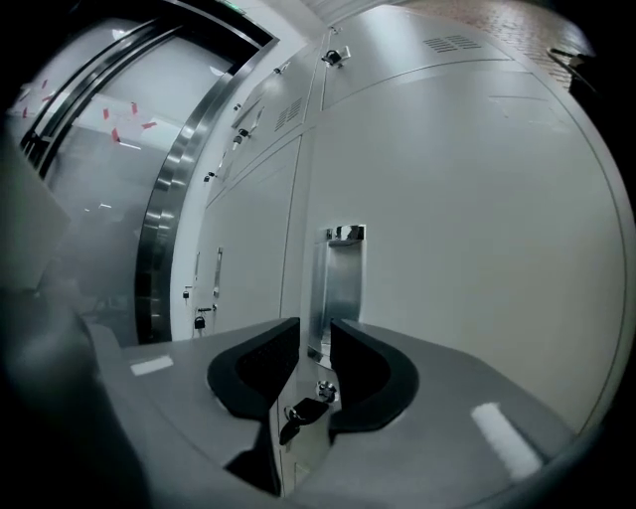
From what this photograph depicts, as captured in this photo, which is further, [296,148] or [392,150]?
[296,148]

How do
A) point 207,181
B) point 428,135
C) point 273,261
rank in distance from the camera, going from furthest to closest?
point 207,181, point 273,261, point 428,135

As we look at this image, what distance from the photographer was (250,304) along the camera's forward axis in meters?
0.179

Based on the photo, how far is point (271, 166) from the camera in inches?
8.03

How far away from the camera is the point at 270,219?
0.177 meters

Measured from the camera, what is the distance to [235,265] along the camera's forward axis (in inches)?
8.86

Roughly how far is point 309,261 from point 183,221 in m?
0.634

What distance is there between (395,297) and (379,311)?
0.52 inches

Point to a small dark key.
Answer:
(299, 409)

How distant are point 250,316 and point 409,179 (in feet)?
0.711

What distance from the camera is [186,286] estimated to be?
17.54 inches

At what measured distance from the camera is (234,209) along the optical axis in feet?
0.899

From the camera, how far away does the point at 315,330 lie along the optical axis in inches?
4.38

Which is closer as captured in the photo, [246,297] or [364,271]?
[364,271]

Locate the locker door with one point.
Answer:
(477, 250)

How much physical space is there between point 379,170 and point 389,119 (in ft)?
0.181

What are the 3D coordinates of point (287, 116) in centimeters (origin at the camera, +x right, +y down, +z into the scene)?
(-5.5, -24.5, 21.5)

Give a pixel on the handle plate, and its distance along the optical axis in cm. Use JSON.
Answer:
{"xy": [345, 273], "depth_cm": 10.4}

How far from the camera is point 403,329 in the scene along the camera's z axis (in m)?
0.074

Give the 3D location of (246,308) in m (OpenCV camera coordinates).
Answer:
(-0.096, 0.076, 0.184)
